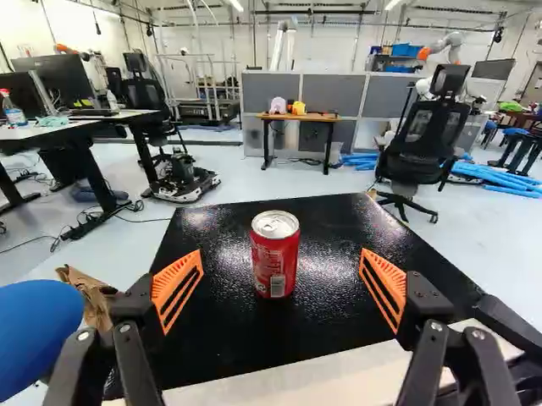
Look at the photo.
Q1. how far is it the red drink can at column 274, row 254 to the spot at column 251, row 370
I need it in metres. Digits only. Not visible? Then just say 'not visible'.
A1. 0.116

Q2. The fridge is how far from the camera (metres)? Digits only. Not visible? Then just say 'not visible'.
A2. not visible

